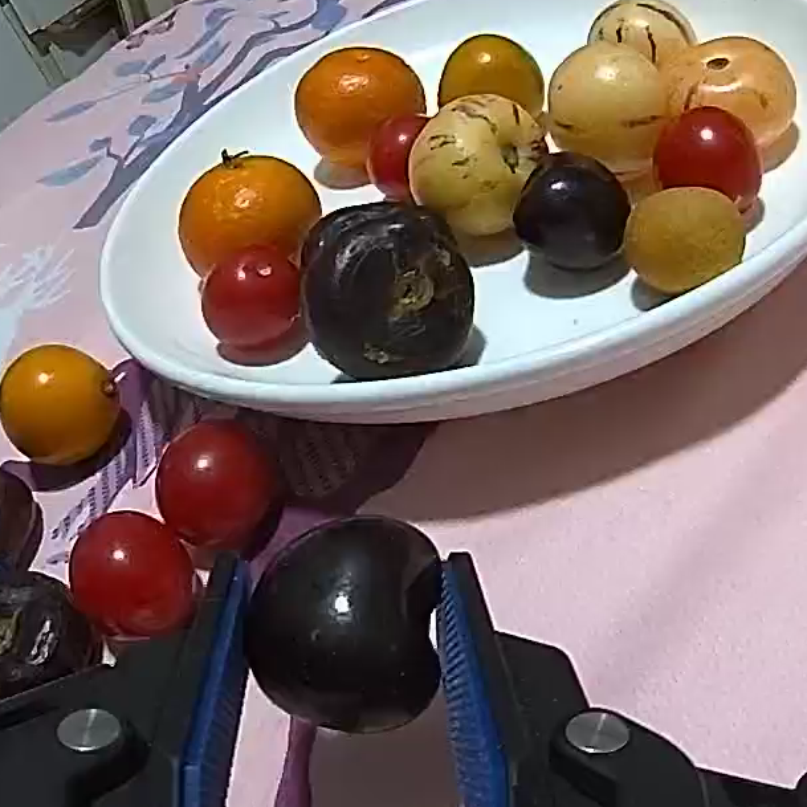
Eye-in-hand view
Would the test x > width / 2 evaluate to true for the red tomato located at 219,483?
no
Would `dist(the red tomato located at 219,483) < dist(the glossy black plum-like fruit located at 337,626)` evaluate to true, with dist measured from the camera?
no
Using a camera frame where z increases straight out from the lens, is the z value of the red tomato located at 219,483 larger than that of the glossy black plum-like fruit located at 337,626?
yes
